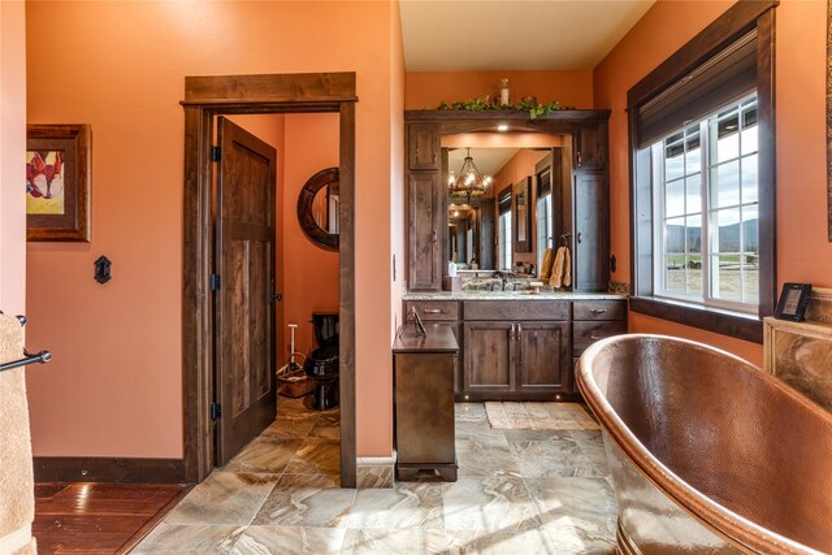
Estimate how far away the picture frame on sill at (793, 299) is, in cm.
177.5
